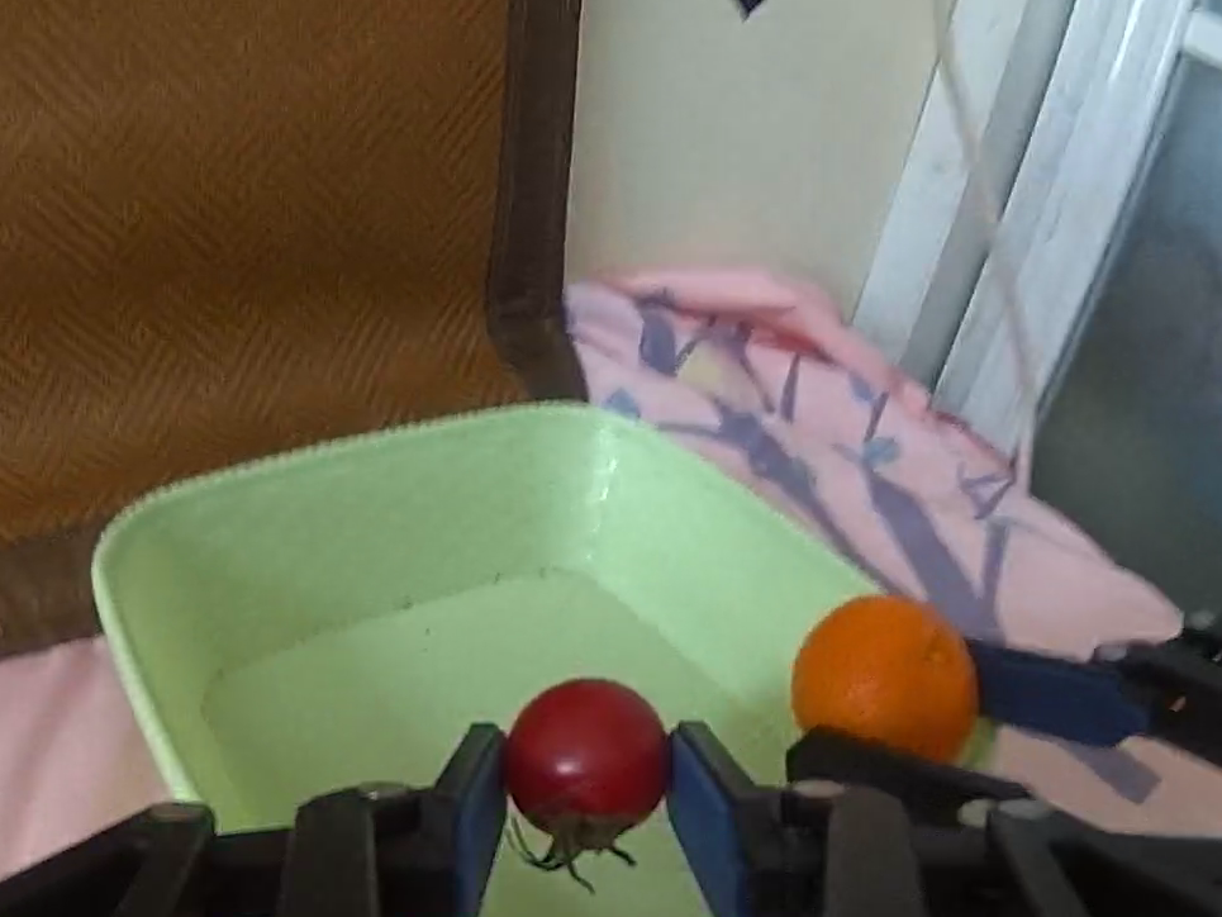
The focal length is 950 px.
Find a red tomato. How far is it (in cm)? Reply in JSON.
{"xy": [584, 751], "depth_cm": 13.6}
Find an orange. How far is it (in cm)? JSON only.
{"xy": [885, 675], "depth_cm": 18.3}
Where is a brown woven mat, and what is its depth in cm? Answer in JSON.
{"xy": [46, 99], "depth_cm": 22.6}
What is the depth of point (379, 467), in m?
0.260
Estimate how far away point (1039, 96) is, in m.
0.451
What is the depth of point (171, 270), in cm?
28.3
